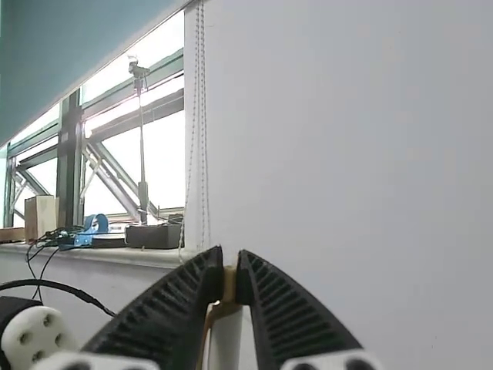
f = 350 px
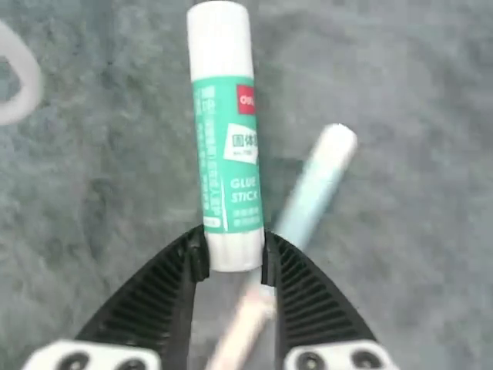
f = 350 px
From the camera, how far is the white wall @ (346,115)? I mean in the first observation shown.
50.7 cm from the camera.
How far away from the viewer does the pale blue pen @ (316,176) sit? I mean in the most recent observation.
The depth is 13.1 cm.
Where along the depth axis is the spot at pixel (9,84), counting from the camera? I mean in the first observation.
199.0 cm.
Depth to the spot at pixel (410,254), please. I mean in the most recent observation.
It's about 14.2 cm away.
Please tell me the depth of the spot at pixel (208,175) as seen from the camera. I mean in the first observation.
I'd estimate 70.6 cm.
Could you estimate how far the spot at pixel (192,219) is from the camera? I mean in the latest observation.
Its depth is about 13.9 cm.
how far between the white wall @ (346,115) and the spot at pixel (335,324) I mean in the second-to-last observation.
approx 45.4 cm
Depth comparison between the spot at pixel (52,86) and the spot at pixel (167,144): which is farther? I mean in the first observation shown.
the spot at pixel (52,86)
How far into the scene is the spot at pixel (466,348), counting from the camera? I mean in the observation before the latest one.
The camera is 37.8 cm from the spot at pixel (466,348).
